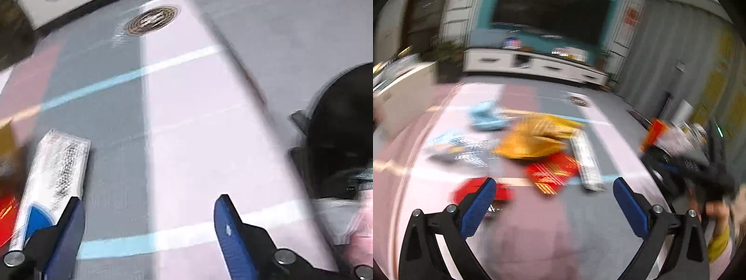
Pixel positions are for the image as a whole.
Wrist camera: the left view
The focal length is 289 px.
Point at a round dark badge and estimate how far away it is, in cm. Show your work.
Position in the image: (153, 20)
Opposite edges: (125, 30), (179, 9)
Apparent size = sqrt((179 - 125)**2 + (30 - 9)**2) = 58 px
Real size ~ 9.1 cm
Depth = focal length * real size / apparent size = 289 * 9.1 / 58 = 45.3 cm
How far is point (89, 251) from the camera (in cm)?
21.4
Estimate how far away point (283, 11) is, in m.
1.070
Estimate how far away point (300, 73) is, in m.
0.818
